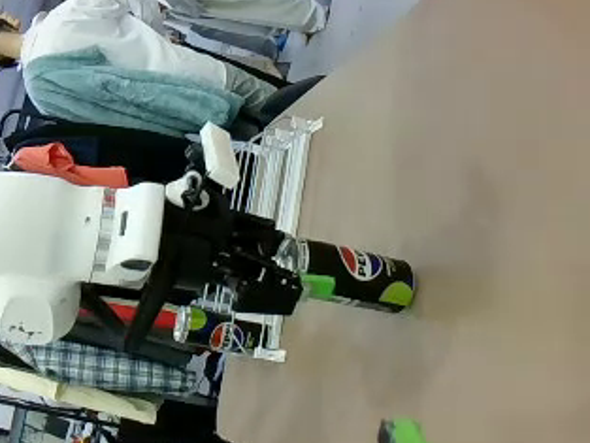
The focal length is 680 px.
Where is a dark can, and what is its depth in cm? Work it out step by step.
Pixel: (351, 276)
Edge pixels: (343, 302), (353, 250)
Size in the image = √((353 − 343)² + (302 − 250)²) = 53 px
Real size ≈ 5.2 cm
Distance from the camera = focal length × real size ÷ size in the image = 680 × 5.2 ÷ 53 = 66.7 cm
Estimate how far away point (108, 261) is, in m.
0.594
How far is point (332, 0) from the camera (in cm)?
371.9
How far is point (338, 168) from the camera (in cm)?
92.9
